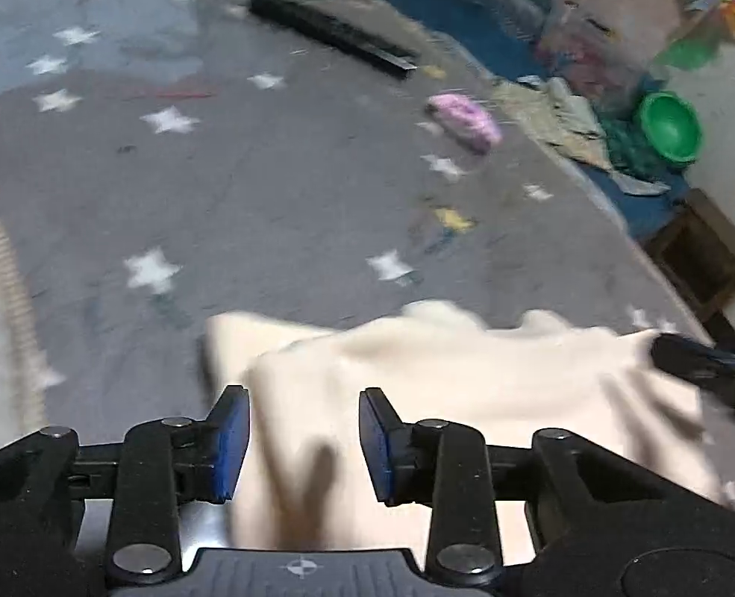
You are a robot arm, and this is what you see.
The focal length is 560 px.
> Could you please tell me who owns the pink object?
I'm afraid the photo can't show who owns the pink object.
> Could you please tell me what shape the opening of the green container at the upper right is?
Round
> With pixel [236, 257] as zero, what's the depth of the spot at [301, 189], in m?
0.054
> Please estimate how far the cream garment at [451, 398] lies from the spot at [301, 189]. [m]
0.158
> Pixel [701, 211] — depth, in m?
1.479
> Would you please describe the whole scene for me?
A black gripper with two blue-padded fingers is positioned over a cream-coloured piece of fabric lying on a grey surface with a pattern of pale shapes. A pink object and a long black object lie farther back. Various items, including a green container, are gathered at the upper right.
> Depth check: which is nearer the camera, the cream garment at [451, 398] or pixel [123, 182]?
cream garment at [451, 398]
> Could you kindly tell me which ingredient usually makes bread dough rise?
Yeast
